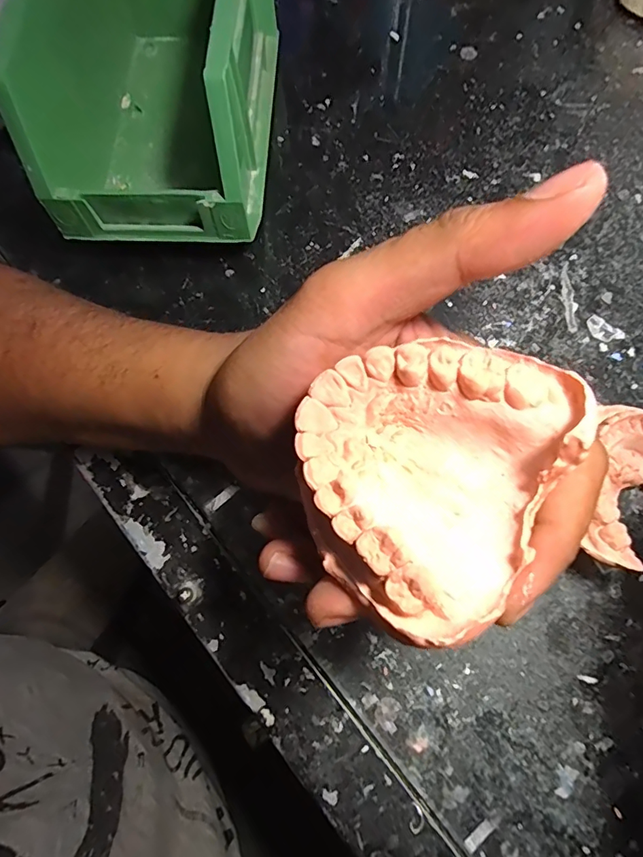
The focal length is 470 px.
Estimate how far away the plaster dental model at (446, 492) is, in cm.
11.7
